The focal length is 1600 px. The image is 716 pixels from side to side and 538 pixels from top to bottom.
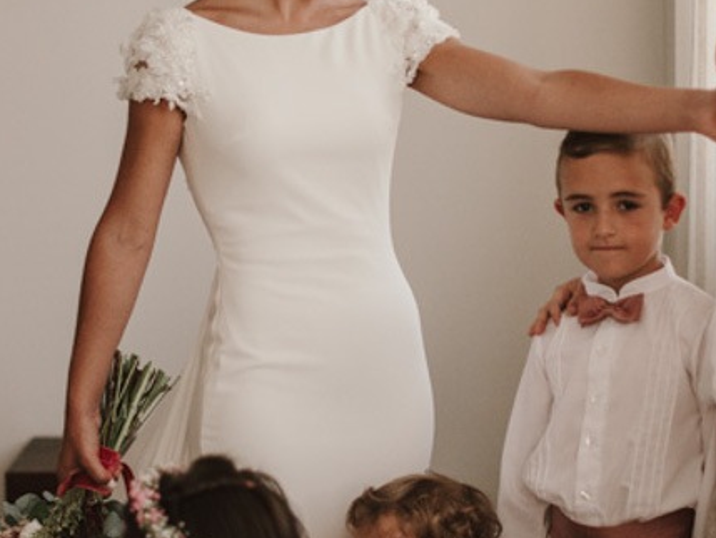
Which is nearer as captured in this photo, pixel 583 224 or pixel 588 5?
pixel 583 224

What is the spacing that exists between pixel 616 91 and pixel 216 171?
606 millimetres

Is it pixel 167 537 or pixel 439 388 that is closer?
pixel 167 537

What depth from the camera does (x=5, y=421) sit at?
13.4ft

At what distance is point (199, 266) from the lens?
401cm

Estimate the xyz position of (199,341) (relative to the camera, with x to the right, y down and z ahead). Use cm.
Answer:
(-25, 12, 258)

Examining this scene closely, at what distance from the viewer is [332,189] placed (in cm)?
241

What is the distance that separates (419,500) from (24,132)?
196cm

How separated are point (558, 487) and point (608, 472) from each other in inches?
3.2

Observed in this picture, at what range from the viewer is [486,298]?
4027mm

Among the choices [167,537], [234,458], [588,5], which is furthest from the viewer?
[588,5]

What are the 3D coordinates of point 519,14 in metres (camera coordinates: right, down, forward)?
(0.40, -0.62, 3.91)

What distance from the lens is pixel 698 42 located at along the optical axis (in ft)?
10.4

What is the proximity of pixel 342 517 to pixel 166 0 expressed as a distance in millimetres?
1866

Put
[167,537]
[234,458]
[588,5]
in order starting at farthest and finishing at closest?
[588,5] > [234,458] > [167,537]

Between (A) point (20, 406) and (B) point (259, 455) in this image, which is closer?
(B) point (259, 455)

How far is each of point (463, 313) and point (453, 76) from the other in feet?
5.37

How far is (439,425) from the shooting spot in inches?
160

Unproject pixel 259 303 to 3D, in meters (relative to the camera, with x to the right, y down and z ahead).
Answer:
(-0.15, 0.05, 2.42)

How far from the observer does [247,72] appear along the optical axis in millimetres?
2363

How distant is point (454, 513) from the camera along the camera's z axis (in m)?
2.41

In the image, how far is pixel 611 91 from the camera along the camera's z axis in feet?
7.69

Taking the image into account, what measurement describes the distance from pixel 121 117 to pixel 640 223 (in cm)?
184
